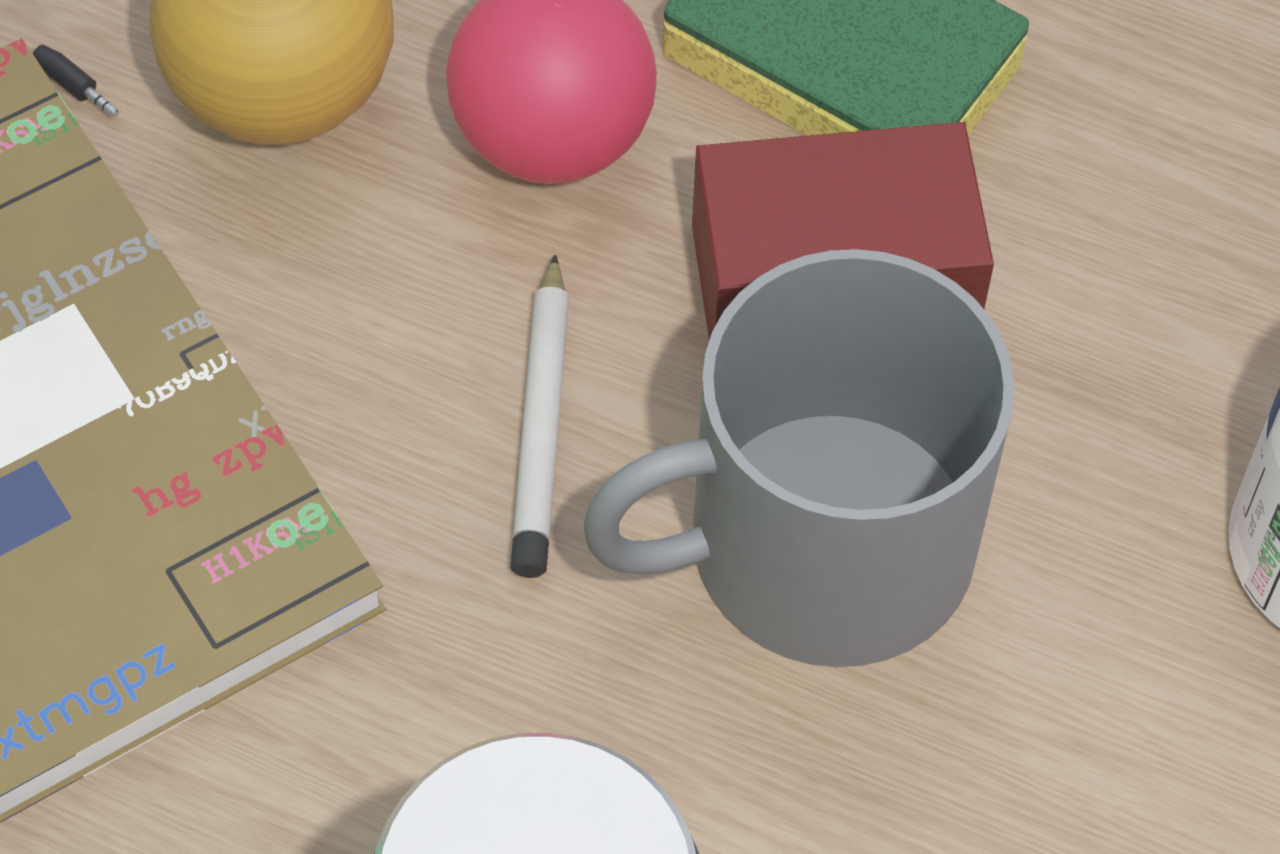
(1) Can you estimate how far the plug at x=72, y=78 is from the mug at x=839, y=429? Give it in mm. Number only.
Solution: 277
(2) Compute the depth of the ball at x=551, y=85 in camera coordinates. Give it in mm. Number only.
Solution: 958
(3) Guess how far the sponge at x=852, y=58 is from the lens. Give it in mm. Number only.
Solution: 1006
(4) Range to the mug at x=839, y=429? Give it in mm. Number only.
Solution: 964
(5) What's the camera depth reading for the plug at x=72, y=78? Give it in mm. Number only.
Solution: 1018
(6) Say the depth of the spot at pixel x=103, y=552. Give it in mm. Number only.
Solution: 925
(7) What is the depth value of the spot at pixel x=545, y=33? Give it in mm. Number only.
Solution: 959
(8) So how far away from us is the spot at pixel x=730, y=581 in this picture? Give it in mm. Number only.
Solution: 913
